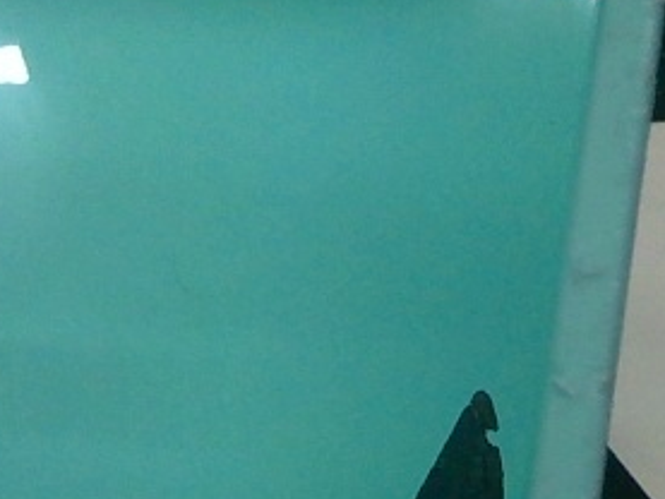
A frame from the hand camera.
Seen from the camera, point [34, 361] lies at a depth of 17.4 cm.
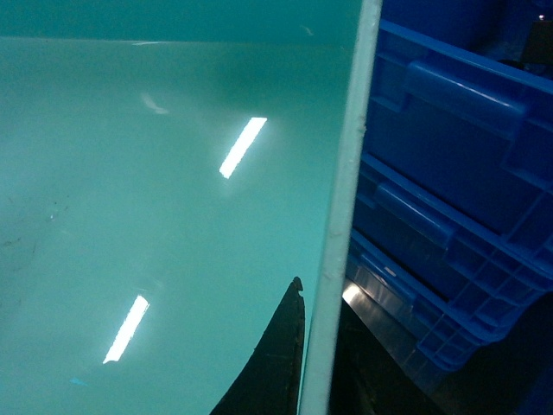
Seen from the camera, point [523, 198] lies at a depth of 28.6 cm.
